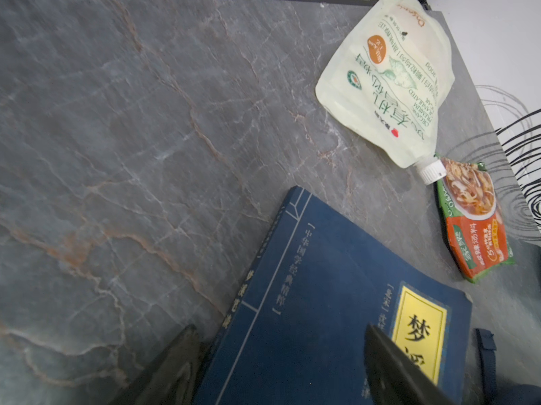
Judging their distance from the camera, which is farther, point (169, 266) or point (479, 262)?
point (479, 262)

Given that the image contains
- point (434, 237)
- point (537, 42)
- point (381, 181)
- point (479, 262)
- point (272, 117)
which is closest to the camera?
point (272, 117)

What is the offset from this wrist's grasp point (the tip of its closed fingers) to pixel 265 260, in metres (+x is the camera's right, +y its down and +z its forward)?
(-0.007, -0.025, 0.021)

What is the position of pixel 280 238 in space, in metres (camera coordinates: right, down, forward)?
(0.006, 0.018, 0.120)

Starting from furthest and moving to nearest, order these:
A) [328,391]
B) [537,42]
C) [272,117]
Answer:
[537,42] > [272,117] > [328,391]

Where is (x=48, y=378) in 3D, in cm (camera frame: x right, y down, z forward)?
(-7.4, 5.5, 7.8)

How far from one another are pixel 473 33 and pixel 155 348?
0.60 metres

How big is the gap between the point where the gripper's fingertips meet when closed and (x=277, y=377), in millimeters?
24

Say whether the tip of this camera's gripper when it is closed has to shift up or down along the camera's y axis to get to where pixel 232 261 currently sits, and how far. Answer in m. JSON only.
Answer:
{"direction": "up", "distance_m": 0.025}

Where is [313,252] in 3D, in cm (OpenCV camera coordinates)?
(2.4, 2.6, 12.6)

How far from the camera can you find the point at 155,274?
98mm

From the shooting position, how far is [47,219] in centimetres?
8.8

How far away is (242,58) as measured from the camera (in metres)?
0.15

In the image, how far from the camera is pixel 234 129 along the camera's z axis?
0.13 meters

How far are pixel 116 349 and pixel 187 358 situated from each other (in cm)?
2.9

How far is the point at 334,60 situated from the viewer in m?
0.18

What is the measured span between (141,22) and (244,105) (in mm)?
62

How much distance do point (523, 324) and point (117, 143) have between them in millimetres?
446

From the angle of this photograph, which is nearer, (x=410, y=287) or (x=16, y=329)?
(x=16, y=329)

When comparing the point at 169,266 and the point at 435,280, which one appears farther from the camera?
the point at 435,280

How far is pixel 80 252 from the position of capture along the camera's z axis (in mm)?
90

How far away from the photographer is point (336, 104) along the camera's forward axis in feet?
0.57

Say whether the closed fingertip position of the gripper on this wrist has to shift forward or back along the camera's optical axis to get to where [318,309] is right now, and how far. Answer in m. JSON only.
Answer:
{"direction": "forward", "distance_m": 0.026}

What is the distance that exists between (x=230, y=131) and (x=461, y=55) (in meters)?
0.51

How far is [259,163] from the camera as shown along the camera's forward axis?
0.14m

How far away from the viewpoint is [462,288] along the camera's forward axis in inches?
8.32

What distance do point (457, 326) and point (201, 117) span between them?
0.24m
